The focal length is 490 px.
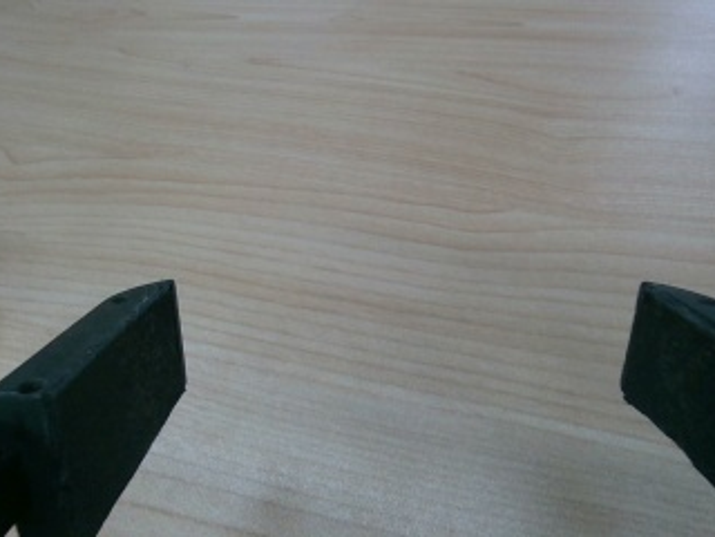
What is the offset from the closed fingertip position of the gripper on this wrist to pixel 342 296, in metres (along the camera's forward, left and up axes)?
(0.043, 0.014, -0.003)

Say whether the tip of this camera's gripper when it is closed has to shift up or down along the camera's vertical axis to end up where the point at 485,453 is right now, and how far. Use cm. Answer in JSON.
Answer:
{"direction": "down", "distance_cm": 3.9}

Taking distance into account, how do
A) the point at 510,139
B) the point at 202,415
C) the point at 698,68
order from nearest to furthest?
the point at 202,415, the point at 510,139, the point at 698,68

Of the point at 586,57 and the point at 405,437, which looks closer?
the point at 405,437

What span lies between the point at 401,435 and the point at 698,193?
0.14m

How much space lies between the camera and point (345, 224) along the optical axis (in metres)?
0.18

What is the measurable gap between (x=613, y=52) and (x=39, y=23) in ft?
1.20

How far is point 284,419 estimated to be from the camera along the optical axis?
0.13m

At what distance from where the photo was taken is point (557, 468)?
0.380ft

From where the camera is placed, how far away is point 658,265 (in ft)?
0.50

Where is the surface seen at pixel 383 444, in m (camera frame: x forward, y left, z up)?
(0.124, -0.007, -0.045)

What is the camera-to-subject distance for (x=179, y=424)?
0.433 ft

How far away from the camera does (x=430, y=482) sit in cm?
11.7

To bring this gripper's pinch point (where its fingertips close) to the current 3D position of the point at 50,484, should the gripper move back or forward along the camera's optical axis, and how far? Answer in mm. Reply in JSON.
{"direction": "back", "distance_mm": 54}

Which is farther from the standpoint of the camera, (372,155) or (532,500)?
(372,155)

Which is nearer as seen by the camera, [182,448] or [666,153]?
[182,448]

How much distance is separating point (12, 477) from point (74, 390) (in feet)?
0.04

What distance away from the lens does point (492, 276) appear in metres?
0.15

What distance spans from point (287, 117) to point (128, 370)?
17.6 cm

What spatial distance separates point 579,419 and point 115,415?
10.7 cm

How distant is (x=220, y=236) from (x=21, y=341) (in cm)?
7.2

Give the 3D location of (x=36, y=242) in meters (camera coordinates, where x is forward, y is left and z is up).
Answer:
(0.187, 0.124, 0.010)

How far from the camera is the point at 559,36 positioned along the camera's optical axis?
252 mm

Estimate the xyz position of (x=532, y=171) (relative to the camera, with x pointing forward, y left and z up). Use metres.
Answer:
(0.185, -0.067, 0.037)

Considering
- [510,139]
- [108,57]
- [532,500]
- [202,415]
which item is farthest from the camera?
[108,57]

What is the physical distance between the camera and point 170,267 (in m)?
0.17

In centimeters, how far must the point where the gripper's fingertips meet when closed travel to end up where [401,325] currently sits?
3.6
